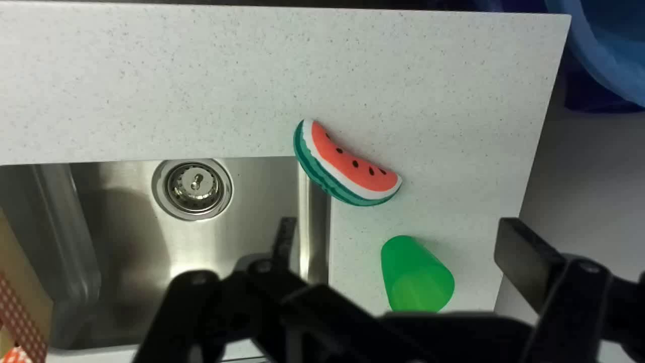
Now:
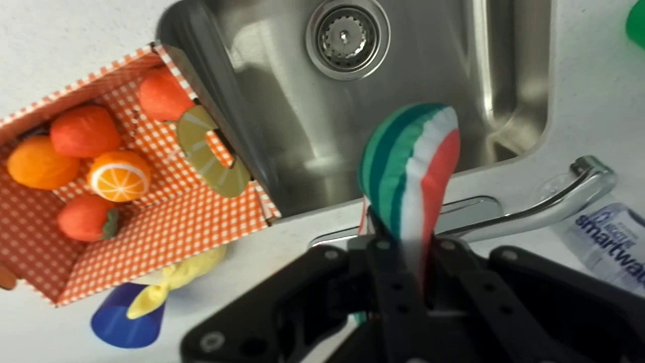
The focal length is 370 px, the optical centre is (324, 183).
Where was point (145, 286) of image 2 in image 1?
out of view
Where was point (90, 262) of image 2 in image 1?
out of view
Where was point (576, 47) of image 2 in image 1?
[346, 261]
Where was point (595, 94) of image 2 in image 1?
[361, 294]
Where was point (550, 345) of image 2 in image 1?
on the gripper
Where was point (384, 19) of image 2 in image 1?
[229, 181]
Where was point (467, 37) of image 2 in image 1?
[296, 210]
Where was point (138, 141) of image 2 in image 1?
out of view
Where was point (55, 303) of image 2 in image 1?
out of view
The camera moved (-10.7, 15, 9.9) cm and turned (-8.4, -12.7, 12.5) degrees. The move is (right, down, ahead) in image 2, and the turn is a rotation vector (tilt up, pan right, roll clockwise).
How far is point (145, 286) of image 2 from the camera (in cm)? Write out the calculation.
In image 1: out of view, so can't triangulate
Depth ≈ 46.2 cm
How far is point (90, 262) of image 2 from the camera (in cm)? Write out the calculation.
In image 1: out of view, so can't triangulate
Depth ≈ 40.9 cm
